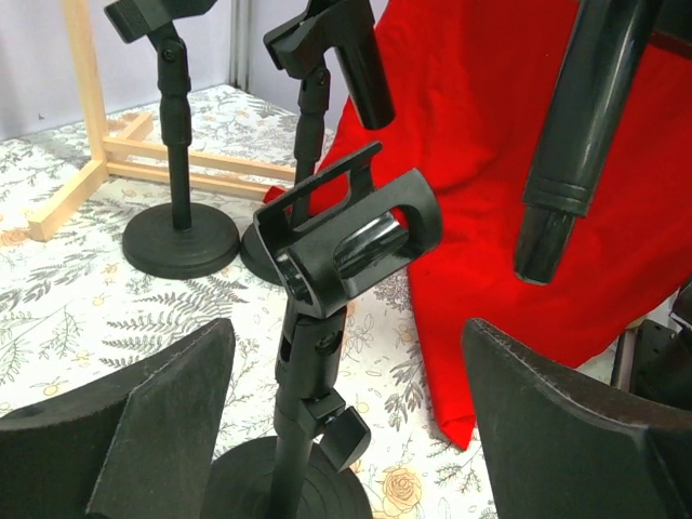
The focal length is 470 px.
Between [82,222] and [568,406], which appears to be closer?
[568,406]

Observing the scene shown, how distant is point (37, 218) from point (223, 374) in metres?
0.386

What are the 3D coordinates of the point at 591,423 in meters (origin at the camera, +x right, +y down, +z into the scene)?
(0.037, 0.025, 0.069)

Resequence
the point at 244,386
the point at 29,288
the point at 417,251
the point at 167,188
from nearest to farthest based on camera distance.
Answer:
1. the point at 417,251
2. the point at 244,386
3. the point at 29,288
4. the point at 167,188

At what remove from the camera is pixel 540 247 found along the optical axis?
0.713 ft

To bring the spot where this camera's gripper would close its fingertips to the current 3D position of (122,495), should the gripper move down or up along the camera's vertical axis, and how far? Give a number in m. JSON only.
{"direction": "down", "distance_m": 0.019}

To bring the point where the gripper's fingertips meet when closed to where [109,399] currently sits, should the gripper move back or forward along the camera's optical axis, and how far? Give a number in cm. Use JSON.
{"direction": "back", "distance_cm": 6.8}

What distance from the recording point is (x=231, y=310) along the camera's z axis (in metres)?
0.410

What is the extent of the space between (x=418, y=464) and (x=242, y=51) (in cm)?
78.6

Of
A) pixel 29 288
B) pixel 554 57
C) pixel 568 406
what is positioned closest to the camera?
pixel 568 406

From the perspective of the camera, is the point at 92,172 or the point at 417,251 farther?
the point at 92,172

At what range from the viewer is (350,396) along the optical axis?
1.180ft

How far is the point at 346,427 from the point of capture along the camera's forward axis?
0.558 ft

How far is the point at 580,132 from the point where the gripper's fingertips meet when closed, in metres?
0.139

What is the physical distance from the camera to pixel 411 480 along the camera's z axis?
31.4 centimetres

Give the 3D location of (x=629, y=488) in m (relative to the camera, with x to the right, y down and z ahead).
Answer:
(0.037, 0.030, 0.059)

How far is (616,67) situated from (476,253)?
0.329 meters

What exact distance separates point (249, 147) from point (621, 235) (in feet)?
1.560

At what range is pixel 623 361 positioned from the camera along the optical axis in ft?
1.432

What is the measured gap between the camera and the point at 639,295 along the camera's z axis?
1.308 ft

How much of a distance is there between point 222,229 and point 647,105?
40.4 cm

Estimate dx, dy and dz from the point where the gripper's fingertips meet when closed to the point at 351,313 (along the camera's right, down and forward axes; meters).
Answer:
(0.004, 0.029, 0.282)

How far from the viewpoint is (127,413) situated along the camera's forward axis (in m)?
0.078

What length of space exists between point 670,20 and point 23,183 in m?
0.579

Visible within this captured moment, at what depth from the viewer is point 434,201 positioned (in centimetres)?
13.5

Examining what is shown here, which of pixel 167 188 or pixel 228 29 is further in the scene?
pixel 228 29

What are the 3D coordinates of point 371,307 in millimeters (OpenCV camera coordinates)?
(24, 46, 443)
